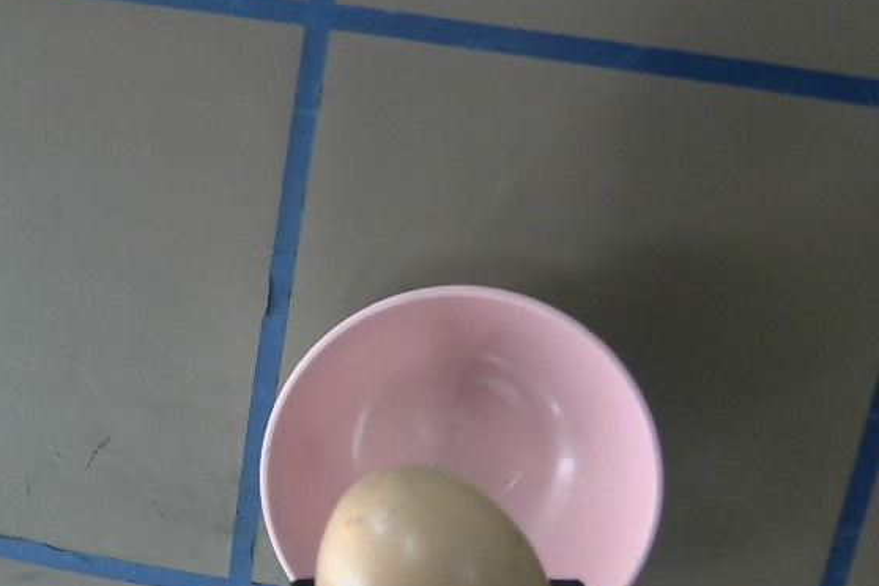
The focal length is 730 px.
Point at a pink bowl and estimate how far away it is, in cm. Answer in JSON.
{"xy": [478, 382], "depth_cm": 28.5}
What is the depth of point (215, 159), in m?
0.29
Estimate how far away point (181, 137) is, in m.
0.29
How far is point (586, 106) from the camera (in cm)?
27.5
